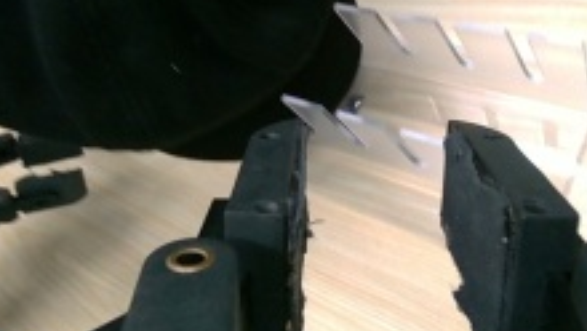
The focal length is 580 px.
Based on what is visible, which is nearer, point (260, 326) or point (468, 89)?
point (260, 326)

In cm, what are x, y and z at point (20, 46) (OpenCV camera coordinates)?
(-11.1, -4.9, 24.0)

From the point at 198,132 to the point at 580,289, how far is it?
22.8cm

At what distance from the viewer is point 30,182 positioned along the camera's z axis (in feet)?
1.209

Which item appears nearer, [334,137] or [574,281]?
[574,281]

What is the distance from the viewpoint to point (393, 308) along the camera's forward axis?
0.315 metres

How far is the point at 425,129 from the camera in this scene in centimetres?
34.7

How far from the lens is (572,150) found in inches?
11.67

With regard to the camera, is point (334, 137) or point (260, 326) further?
point (334, 137)

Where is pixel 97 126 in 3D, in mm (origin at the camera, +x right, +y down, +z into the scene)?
(-86, -17, 260)

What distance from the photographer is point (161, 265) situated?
2.80 inches

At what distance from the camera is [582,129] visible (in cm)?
29.9

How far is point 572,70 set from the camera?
0.274 meters

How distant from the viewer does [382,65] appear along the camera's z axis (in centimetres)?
37.3

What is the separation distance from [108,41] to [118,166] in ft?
0.815

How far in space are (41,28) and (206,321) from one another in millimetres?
205

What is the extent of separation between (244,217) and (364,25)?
0.277 metres

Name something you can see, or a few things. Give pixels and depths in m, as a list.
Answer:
- rack (468,78): 0.329 m
